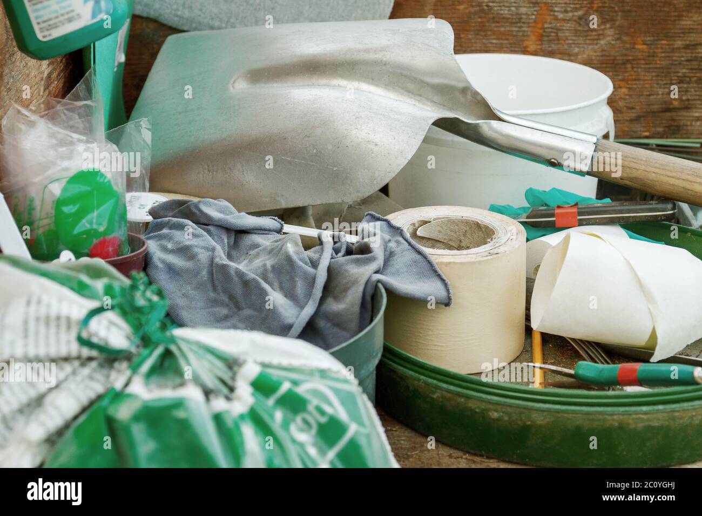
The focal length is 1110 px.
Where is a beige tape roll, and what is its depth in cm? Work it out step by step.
Position in the image: (473, 289)
Edge pixels: (458, 372), (470, 208)
Apparent span = sqrt((470 - 458)^2 + (372 - 208)^2) = 164 px
True span: about 14.1 cm
Depth = focal length * true span / apparent span = 1110 * 14.1 / 164 = 95.4 cm
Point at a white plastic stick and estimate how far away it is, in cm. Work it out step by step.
Position in the image: (316, 232)
Edge pixels: (283, 228), (357, 238)
Apparent span = sqrt((357 - 283)^2 + (238 - 228)^2) = 75 px
True span: about 6.7 cm
Depth = focal length * true span / apparent span = 1110 * 6.7 / 75 = 99.2 cm
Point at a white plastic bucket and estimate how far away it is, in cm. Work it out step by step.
Position in the image: (496, 168)
Edge pixels: (402, 205), (601, 73)
Apparent span = sqrt((601 - 402)^2 + (205 - 73)^2) = 239 px
True span: about 25.5 cm
Depth = focal length * true span / apparent span = 1110 * 25.5 / 239 = 118.4 cm
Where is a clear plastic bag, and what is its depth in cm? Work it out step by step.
Position in the image: (135, 168)
Edge pixels: (131, 121), (140, 236)
Apparent span = sqrt((140 - 131)^2 + (236 - 121)^2) = 115 px
True span: about 10.5 cm
Depth = focal length * true span / apparent span = 1110 * 10.5 / 115 = 101.3 cm
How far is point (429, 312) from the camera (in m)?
0.929
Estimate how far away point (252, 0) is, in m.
1.303
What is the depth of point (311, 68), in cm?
114.5
